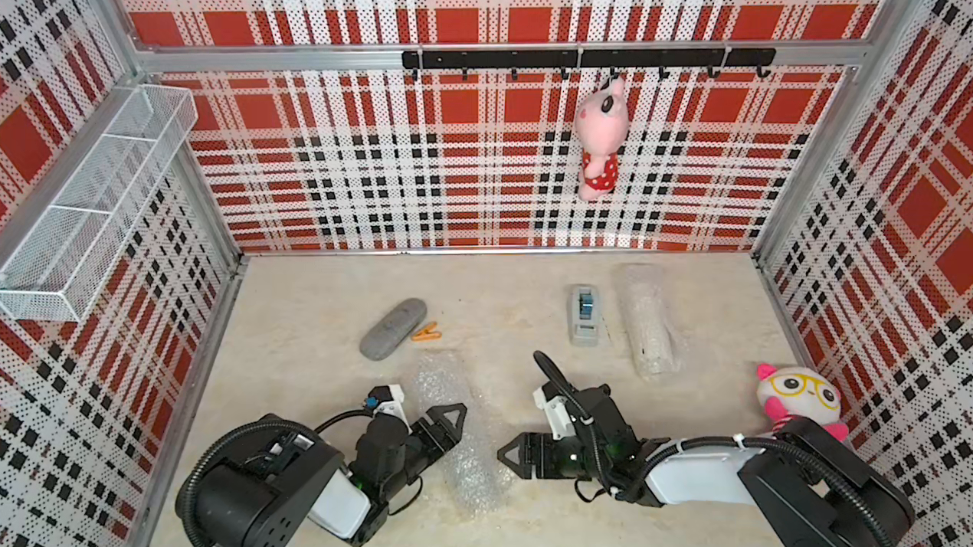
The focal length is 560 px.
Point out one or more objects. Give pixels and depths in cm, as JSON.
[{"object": "grey tape dispenser", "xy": [584, 301], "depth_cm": 108.1}, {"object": "pink hanging plush toy", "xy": [599, 126], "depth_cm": 92.4}]
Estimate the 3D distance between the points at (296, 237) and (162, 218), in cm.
28.6
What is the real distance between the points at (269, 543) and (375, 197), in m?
0.821
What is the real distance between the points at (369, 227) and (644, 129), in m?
0.606
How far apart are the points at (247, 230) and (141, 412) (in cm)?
44.4
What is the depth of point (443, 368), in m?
0.945
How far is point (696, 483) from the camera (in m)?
0.599
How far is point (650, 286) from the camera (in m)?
1.093
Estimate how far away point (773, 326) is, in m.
1.113
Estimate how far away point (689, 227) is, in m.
1.244
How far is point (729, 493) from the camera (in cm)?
56.1
